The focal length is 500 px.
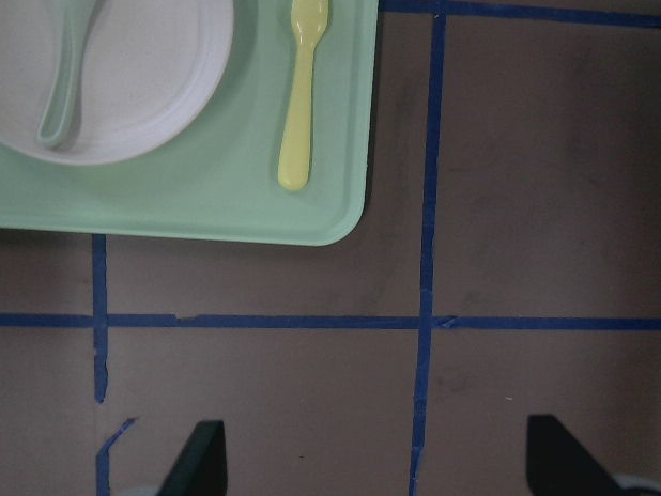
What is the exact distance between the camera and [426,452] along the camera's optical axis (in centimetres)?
40.1

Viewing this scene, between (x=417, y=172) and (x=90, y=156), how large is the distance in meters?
0.235

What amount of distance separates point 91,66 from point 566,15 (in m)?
0.346

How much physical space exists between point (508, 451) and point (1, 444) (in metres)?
0.398

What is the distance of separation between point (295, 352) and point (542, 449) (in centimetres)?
26.5

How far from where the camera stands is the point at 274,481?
394 millimetres

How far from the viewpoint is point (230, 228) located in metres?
0.366

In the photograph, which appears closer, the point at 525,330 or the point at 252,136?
the point at 252,136

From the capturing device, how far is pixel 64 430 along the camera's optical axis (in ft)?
1.236

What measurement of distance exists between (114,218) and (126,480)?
20.4 centimetres

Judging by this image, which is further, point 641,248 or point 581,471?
point 641,248

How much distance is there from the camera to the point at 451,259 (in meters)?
0.384

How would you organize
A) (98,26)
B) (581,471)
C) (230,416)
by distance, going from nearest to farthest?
(581,471) < (98,26) < (230,416)

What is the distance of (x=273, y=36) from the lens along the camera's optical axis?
1.162 feet

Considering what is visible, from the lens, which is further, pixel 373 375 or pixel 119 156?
pixel 373 375

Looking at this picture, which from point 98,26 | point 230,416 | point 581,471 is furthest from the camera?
point 230,416

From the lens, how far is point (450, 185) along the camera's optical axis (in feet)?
1.238

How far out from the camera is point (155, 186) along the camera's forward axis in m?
0.359

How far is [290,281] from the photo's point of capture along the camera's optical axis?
377mm

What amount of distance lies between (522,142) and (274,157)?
18.8 cm

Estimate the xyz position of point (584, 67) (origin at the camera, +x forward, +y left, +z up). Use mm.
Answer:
(375, -193, 137)

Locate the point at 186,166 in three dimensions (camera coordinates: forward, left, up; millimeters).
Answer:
(359, 104, 59)

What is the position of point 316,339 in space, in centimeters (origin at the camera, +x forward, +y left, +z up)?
(38.3, 1.1, -7.1)
